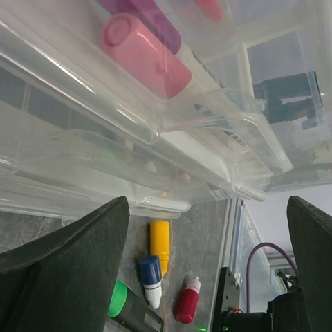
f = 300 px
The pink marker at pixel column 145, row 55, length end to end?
3.0 cm
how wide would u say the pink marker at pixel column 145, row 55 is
1.3 cm
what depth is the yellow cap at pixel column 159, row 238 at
31.5 cm
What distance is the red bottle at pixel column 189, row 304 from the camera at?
34.1 cm
